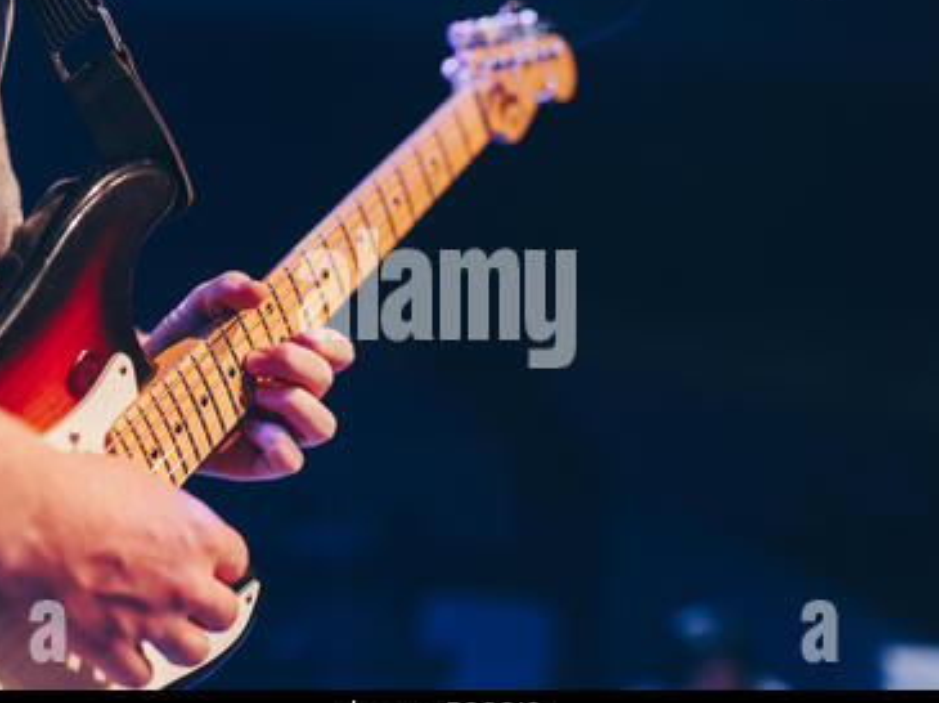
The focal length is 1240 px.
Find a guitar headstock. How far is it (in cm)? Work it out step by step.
Pixel: (510, 68)
Opposite edges: (459, 21), (562, 101)
Size in the image = √((562 - 459)² + (101 - 21)²) = 130 px
Actual size ≈ 9.7 cm
Depth = focal length · actual size / size in the image = 1240 · 9.7 / 130 = 92.5 cm
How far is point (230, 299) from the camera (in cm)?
66.3
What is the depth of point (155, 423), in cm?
61.0
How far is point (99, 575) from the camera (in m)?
0.512
